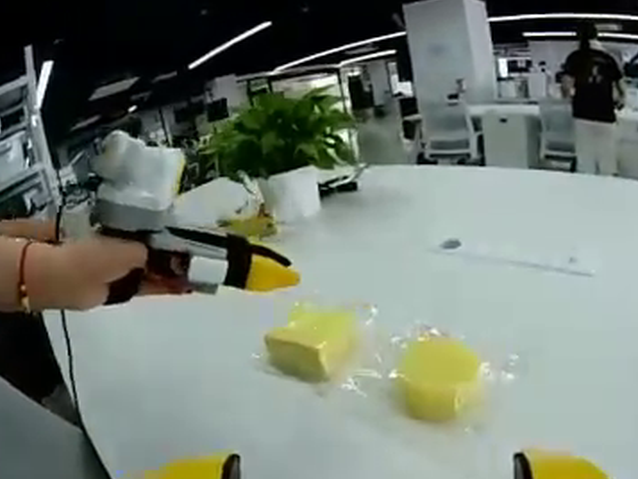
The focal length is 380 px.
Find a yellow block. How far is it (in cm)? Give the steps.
Location: (438, 370)
Opposite edges: (397, 378), (479, 378)
Span in the image = 479 − 397 = 82 px
Physical span ≈ 7.5 cm
Depth = focal length × physical span / span in the image = 380 × 7.5 / 82 = 34.8 cm
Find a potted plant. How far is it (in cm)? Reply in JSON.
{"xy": [279, 138], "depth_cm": 76.3}
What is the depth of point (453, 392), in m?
0.307
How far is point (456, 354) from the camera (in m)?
0.338
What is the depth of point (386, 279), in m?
0.570
